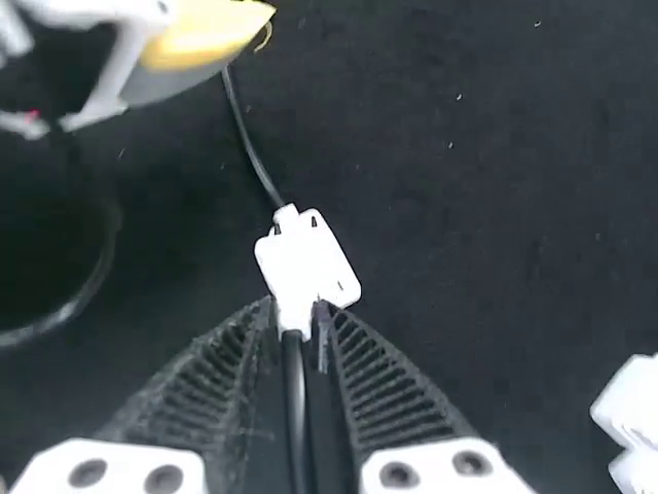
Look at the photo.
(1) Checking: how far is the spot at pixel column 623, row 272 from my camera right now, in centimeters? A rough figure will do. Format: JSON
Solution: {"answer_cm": 29}
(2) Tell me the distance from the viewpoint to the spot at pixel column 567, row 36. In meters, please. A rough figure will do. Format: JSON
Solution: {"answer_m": 0.29}
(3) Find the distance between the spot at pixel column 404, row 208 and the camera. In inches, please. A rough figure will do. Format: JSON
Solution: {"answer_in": 10}
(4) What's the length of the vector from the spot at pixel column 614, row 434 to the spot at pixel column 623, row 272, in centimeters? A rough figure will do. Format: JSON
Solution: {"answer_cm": 10}
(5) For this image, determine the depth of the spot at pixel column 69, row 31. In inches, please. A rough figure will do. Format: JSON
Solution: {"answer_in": 4}
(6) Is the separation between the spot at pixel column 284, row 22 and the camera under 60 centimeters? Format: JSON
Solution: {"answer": true}
